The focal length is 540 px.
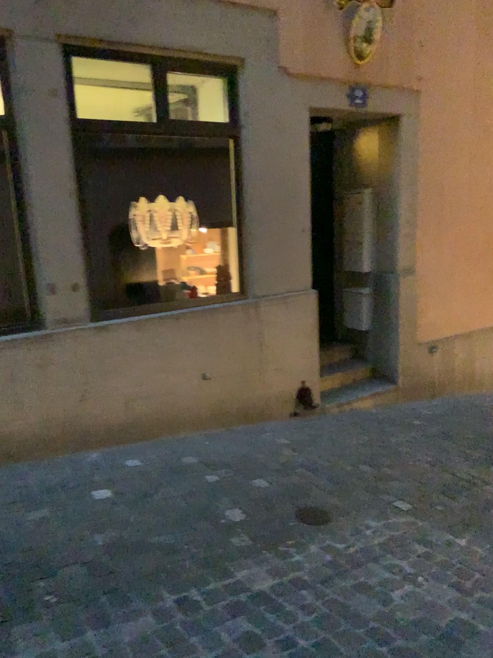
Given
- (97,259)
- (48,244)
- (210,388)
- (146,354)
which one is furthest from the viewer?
(210,388)

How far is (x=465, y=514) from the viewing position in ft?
9.81

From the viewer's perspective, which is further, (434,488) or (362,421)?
(362,421)

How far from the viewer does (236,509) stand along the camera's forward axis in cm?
288

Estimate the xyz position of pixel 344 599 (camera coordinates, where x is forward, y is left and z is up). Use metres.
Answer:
(2.20, -0.40, -1.12)

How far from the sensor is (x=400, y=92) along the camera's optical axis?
14.9 feet

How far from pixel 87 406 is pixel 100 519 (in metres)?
0.96

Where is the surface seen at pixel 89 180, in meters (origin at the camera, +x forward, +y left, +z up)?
(3.32, 0.95, 0.87)

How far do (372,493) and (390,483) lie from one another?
214 mm

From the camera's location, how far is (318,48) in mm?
4066

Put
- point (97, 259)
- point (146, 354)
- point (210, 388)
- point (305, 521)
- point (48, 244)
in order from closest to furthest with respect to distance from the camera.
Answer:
point (305, 521) → point (48, 244) → point (97, 259) → point (146, 354) → point (210, 388)

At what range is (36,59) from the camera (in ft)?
9.95

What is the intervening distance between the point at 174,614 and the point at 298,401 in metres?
2.54

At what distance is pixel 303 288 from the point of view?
4328 mm

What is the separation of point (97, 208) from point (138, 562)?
2081mm

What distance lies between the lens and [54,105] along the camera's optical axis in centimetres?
311

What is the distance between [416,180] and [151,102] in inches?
101

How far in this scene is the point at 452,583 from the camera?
232cm

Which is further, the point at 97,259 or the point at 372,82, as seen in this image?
the point at 372,82

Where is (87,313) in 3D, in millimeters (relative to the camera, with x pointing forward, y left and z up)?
(3422, 997, 51)

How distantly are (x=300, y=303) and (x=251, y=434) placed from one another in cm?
110

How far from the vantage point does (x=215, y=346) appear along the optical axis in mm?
3959

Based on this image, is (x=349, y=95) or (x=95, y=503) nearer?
(x=95, y=503)
